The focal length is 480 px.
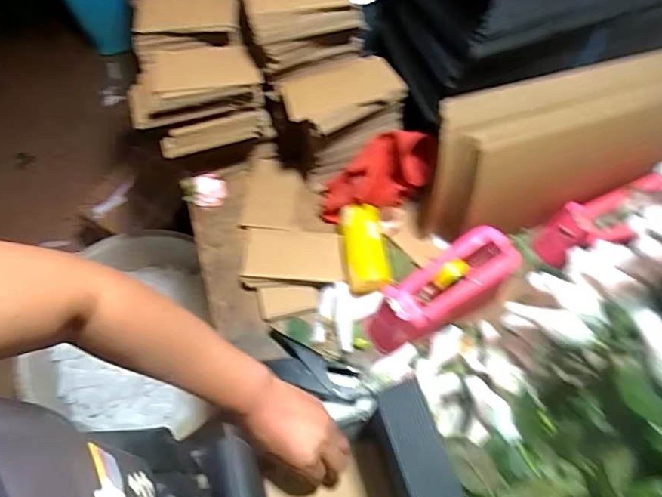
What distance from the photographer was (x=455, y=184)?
641 mm

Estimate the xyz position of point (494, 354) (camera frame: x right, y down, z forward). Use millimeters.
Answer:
(201, 131, 601)

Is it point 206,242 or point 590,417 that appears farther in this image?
point 206,242

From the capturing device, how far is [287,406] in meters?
0.507

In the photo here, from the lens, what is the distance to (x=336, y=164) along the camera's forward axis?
0.770 meters

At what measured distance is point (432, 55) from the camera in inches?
23.29

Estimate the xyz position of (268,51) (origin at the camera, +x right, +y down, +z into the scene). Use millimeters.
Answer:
(-88, -273, 667)

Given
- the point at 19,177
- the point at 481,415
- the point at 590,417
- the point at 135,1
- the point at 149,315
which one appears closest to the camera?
the point at 149,315

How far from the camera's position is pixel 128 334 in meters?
0.408

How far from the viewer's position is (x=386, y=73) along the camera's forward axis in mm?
695

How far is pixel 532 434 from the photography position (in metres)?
0.529

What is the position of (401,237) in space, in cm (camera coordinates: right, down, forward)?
(10.6, -1.6, 73.8)

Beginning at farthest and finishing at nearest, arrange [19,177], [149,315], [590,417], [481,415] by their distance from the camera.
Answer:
[19,177] → [481,415] → [590,417] → [149,315]

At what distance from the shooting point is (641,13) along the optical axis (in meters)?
0.572

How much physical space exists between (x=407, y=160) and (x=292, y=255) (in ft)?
0.730

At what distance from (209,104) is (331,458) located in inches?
19.88

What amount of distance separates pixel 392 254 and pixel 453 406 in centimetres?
24.0

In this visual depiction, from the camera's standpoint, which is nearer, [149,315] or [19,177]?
[149,315]

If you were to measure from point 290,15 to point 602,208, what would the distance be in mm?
513

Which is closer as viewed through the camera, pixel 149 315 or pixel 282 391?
pixel 149 315

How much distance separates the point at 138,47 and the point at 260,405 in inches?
21.89

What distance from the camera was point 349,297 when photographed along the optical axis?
69.8 cm

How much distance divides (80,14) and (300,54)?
1.940 m
